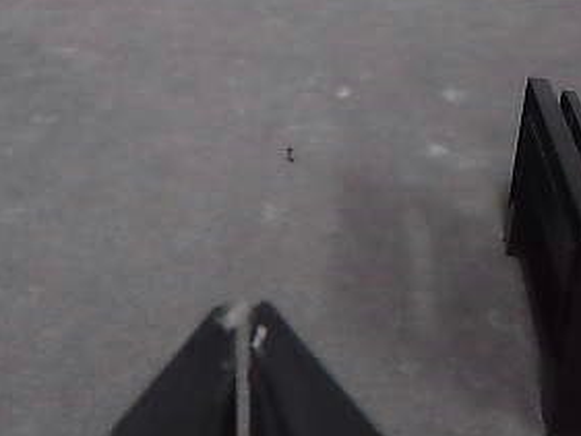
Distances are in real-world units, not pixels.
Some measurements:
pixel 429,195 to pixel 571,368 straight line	15.6cm
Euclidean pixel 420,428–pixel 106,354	11.5cm
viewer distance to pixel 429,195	45.4cm
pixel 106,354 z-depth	35.0cm
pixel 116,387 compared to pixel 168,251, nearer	pixel 116,387
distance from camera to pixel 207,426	9.4cm
